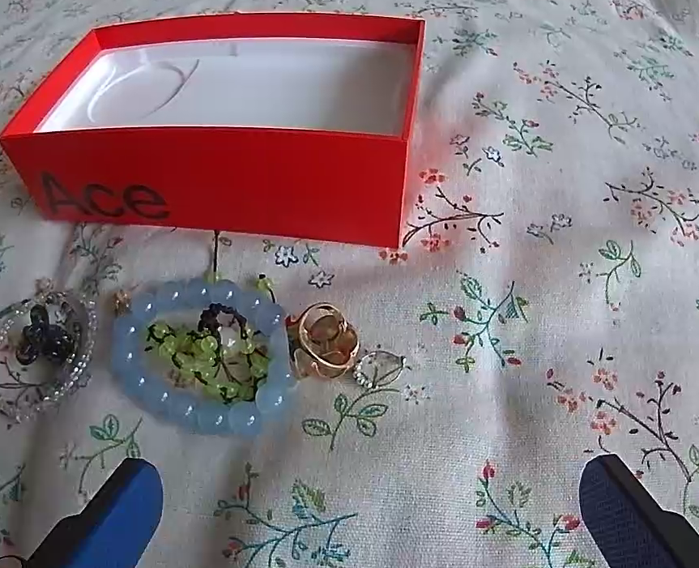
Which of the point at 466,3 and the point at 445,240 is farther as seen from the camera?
the point at 466,3

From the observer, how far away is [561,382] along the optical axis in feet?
0.565

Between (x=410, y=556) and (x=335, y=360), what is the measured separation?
0.234ft

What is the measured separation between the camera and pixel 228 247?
0.202m

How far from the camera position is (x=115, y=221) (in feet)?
0.701

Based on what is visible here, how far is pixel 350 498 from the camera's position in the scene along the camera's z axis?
0.145 m

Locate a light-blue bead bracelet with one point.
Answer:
(202, 396)

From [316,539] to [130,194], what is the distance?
0.502 ft

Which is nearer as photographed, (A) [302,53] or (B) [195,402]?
(B) [195,402]

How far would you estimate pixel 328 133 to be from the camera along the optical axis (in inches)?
6.15

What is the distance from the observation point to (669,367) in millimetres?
170

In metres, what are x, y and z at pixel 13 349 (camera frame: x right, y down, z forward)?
(-0.153, 0.027, 0.188)

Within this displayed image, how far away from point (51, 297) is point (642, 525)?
0.764ft

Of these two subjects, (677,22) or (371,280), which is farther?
(677,22)

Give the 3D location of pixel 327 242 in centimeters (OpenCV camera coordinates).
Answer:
(-0.9, -1.7, 20.4)

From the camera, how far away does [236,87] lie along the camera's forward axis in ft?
0.692

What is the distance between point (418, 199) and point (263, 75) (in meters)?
0.091

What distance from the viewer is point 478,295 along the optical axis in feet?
0.621

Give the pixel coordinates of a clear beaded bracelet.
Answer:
(35, 387)
